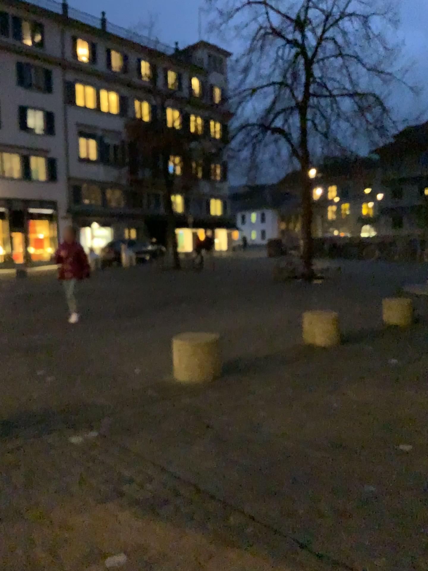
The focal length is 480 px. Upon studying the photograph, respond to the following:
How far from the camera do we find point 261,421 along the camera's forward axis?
145 inches

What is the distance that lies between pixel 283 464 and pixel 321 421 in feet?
2.68

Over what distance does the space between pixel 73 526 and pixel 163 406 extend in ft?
5.81

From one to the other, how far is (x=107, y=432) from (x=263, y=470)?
1203 millimetres

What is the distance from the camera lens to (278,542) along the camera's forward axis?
2191 mm

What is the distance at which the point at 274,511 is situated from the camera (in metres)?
2.45

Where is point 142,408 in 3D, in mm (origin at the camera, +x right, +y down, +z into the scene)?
(-586, 1072, 3980)

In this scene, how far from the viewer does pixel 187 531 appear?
7.40 ft

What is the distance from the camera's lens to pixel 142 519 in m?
2.35

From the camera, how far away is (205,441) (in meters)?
3.31

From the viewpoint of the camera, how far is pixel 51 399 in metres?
4.16

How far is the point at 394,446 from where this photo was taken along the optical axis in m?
3.23

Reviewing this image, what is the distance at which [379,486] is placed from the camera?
2.70 m

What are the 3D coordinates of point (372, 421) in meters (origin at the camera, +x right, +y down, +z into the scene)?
(1.22, 1.09, 3.67)

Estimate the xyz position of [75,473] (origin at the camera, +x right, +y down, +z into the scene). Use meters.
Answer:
(-0.81, 1.15, 2.83)
